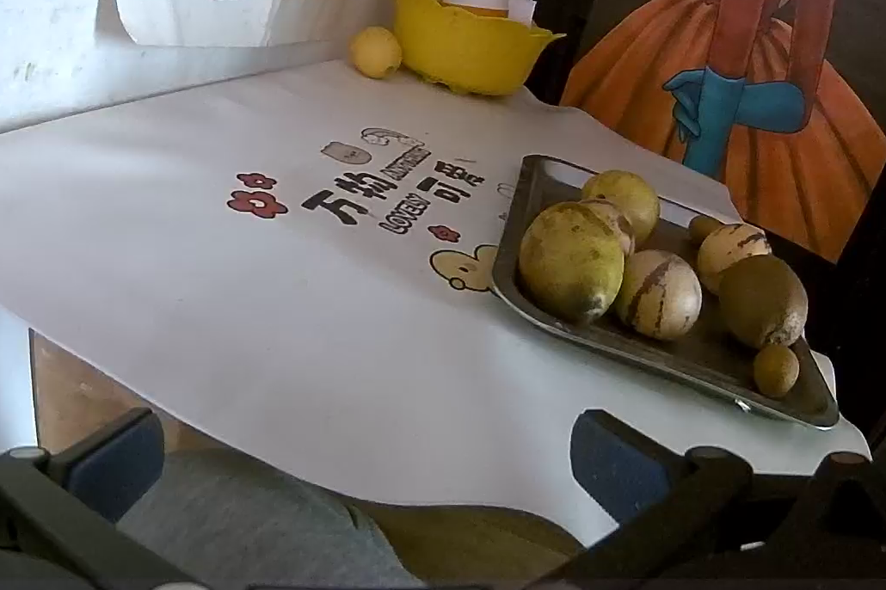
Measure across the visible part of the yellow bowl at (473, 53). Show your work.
Physical span ≈ 16.7 cm
Edge pixels: (395, 20), (530, 72)
Span in the image = √((530 - 395)² + (72 - 20)²) = 145 px
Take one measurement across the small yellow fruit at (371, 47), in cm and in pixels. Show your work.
Physical span ≈ 5.7 cm
Edge pixels: (357, 33), (394, 71)
Span in the image = √((394 - 357)² + (71 - 33)²) = 53 px
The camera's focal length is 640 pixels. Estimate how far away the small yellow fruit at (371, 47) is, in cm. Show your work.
Depth = focal length · physical span / span in the image = 640 · 5.7 / 53 = 68.8 cm
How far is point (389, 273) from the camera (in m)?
0.297
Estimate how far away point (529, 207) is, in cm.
42.3
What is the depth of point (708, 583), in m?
0.055
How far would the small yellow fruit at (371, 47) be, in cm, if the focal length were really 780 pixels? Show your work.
Depth = focal length · physical span / span in the image = 780 · 5.7 / 53 = 83.9 cm
